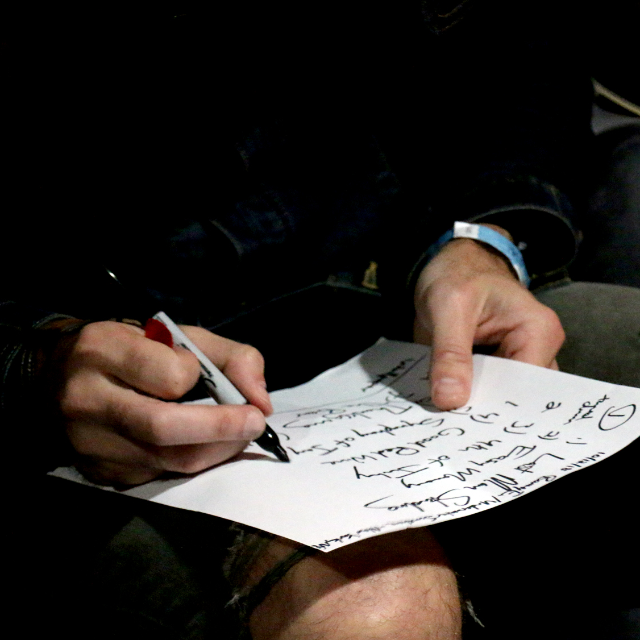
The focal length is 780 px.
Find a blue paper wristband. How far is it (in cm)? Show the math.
Position in the image: (487, 240)
Endpoints: (448, 231), (527, 267)
Size in the image = sqrt((527 - 448)^2 + (267 - 231)^2) = 87 px
Physical size ≈ 5.3 cm
Distance from the camera = focal length * physical size / size in the image = 780 * 5.3 / 87 = 47.5 cm
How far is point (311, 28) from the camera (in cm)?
47.3
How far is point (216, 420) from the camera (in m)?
0.314
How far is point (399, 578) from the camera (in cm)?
32.8
